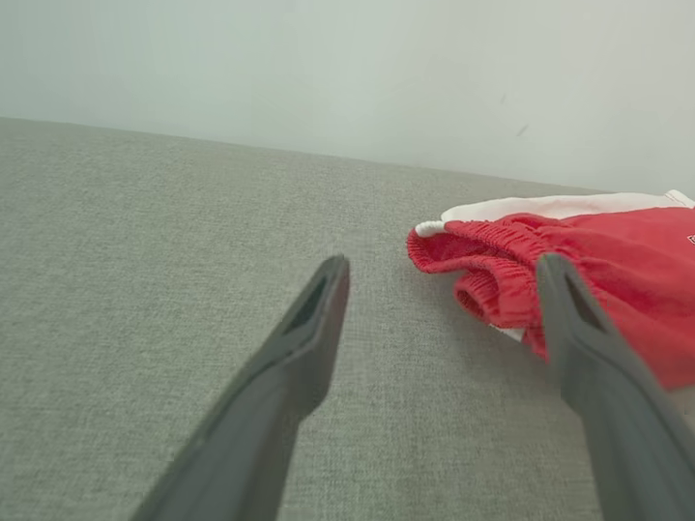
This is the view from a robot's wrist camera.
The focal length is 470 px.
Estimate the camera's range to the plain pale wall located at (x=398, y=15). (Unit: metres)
0.481m.
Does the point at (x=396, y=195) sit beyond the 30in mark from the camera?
No.
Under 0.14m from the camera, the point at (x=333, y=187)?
No.
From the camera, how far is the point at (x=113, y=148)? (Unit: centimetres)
36.4cm.
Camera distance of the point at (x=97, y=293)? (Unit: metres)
0.237m.
